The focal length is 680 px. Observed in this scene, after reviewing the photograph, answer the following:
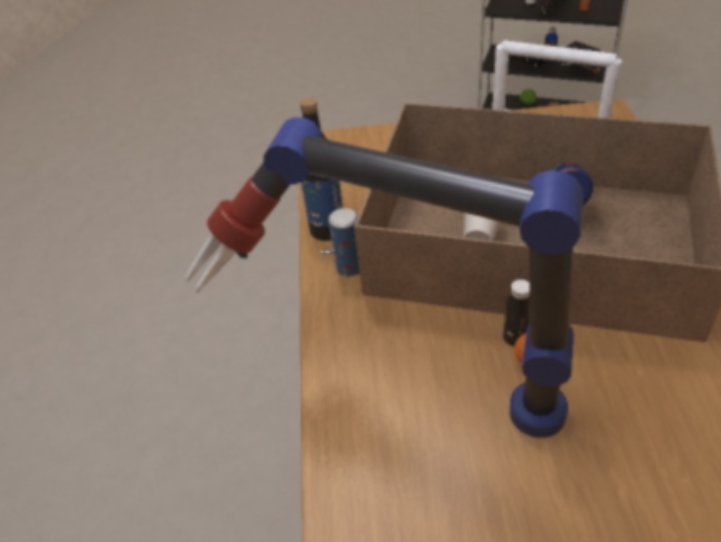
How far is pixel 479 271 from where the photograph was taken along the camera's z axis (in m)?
1.157

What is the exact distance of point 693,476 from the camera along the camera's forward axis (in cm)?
97.1

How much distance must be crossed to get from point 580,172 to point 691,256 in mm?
267

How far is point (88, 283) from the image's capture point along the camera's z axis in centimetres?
260.6

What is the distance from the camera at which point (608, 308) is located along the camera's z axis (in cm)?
113.8

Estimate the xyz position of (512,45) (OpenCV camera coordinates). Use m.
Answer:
(0.329, -0.486, 1.457)

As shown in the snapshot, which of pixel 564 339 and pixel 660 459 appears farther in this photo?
pixel 660 459

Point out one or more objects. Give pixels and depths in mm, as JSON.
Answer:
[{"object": "can", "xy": [344, 241], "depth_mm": 1245}, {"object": "bottle", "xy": [517, 311], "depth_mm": 1102}]

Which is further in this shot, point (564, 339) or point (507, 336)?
point (507, 336)

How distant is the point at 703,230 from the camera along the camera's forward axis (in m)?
1.224

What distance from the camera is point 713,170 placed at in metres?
1.206

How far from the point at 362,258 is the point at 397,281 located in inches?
3.06

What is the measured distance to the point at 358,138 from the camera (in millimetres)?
1648

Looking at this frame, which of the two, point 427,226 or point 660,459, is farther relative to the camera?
point 427,226

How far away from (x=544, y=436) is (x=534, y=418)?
3.4cm

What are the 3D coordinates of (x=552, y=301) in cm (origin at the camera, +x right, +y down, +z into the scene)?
(24.1, 3.8, 84.8)

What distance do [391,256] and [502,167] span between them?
1.414ft

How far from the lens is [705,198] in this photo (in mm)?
1241
